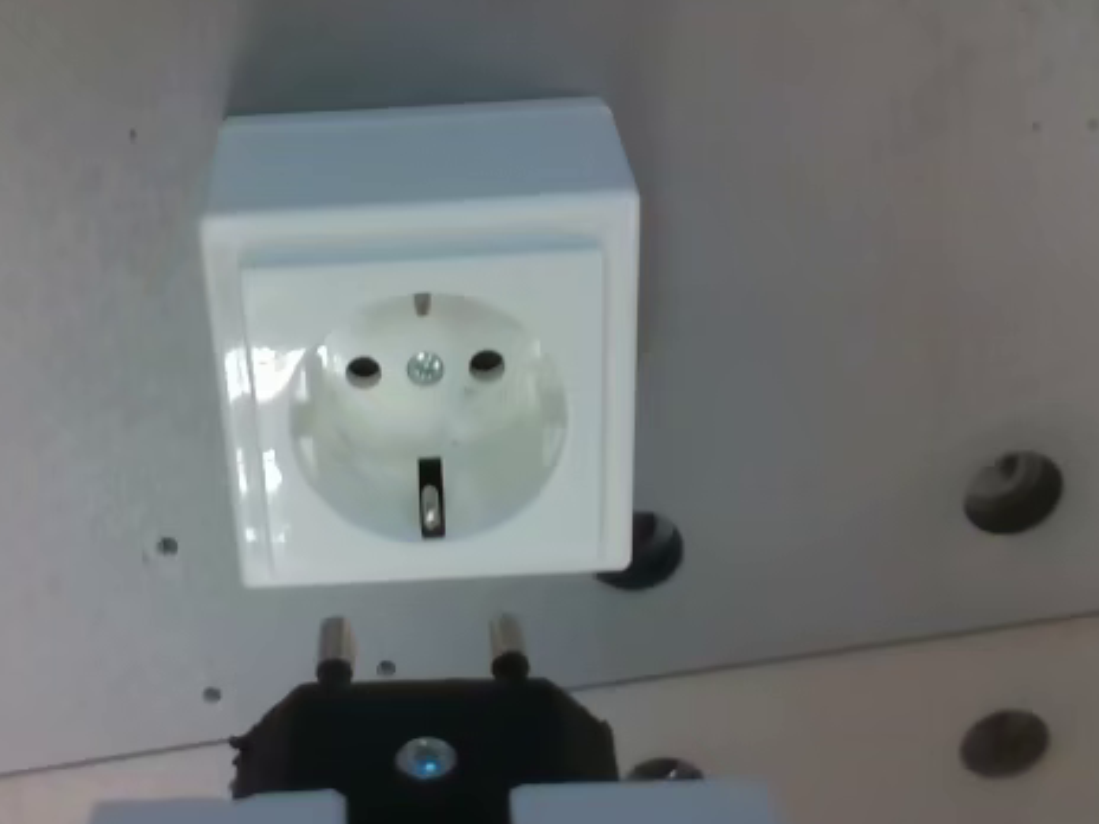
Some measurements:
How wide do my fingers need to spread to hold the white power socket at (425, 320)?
5.9 cm
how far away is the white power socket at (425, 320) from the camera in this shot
21.5 cm
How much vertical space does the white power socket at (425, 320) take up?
5.1 cm
